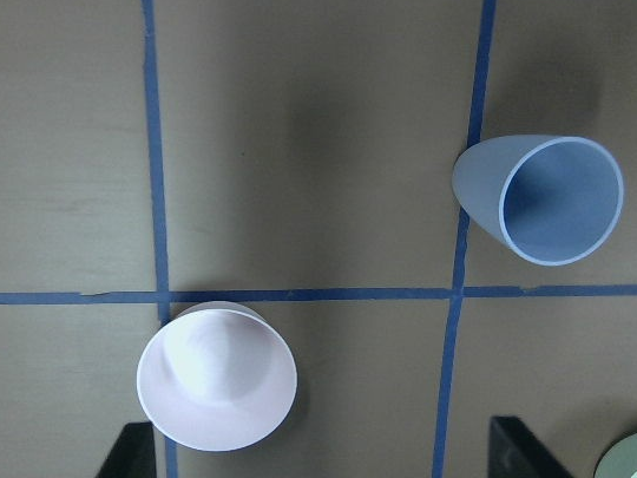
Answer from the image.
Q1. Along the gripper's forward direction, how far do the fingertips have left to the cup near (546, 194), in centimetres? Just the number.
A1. 24.1

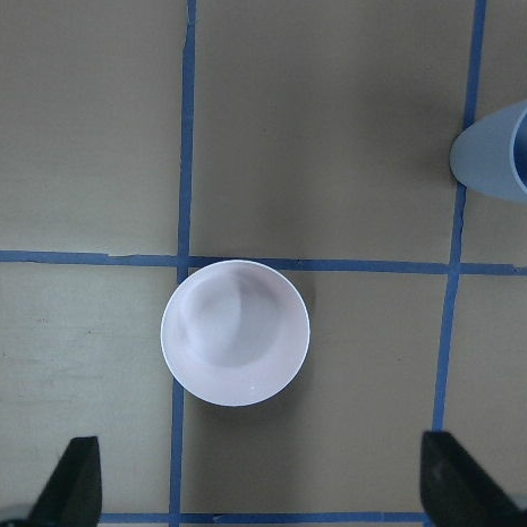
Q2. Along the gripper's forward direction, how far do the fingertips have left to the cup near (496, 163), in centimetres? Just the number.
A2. 22.4

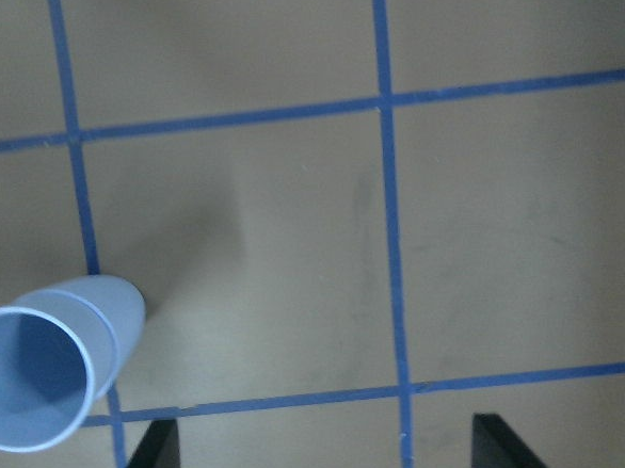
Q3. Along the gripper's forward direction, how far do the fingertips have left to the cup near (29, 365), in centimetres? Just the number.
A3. 16.7

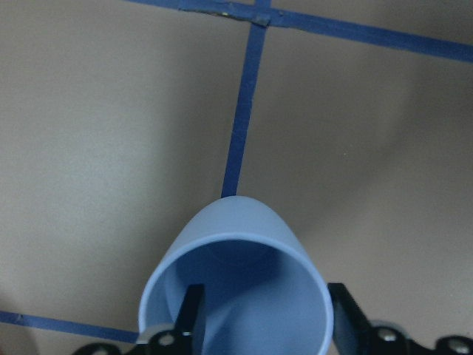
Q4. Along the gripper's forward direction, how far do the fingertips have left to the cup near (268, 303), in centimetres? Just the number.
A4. 3.5

